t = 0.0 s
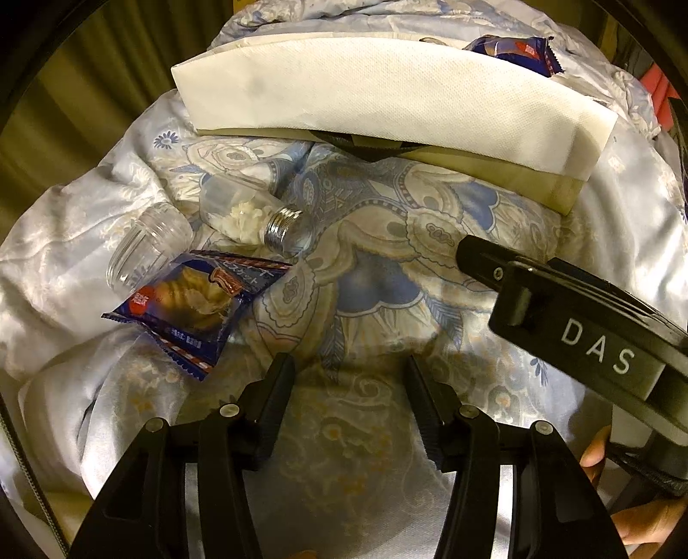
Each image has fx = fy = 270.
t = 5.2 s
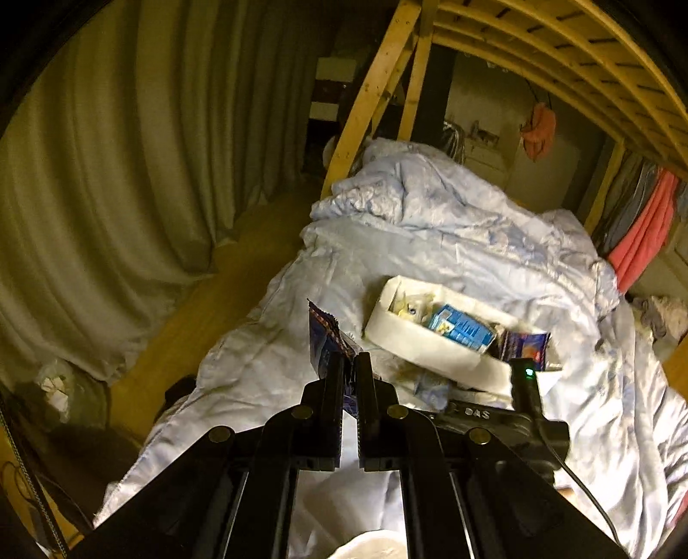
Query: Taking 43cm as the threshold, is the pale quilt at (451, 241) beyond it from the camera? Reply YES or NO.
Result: YES
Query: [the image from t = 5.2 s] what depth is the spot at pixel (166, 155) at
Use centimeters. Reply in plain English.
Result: 63cm or so.
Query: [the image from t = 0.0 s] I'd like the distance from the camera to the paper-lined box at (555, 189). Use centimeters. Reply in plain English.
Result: Looks like 16cm.
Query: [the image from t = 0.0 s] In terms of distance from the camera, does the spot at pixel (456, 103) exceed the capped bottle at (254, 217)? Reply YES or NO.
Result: NO
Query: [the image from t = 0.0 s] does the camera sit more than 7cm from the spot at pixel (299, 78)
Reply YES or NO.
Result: YES
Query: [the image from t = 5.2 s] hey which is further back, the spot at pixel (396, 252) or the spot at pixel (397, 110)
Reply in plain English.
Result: The spot at pixel (397, 110) is the farther one.
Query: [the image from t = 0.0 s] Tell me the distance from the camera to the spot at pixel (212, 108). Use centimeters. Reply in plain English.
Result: Its depth is about 15cm.
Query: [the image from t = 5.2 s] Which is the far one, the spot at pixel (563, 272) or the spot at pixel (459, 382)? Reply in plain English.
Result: The spot at pixel (563, 272) is deeper.
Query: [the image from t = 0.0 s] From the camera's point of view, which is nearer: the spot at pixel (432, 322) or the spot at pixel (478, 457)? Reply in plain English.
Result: The closer one is the spot at pixel (478, 457).
